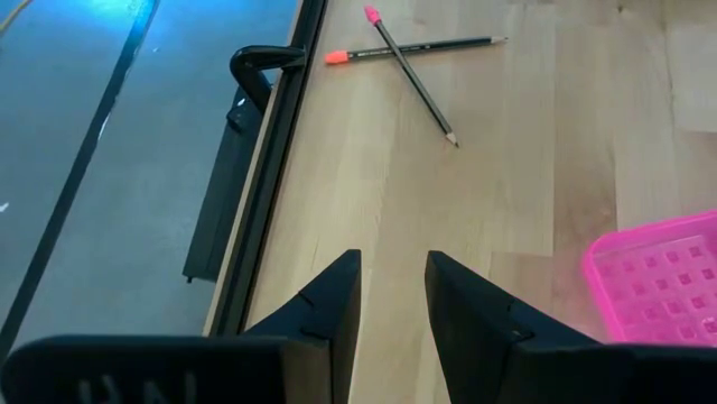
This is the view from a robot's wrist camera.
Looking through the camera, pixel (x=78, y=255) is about 134.2 centimeters away.
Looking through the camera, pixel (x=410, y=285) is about 29.4 centimeters away.
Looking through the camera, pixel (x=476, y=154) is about 32.3 centimeters away.
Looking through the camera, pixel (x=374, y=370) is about 27.8 centimeters away.
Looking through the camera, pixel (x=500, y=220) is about 30.1 centimeters away.
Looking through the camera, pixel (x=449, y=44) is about 36.1 centimeters away.
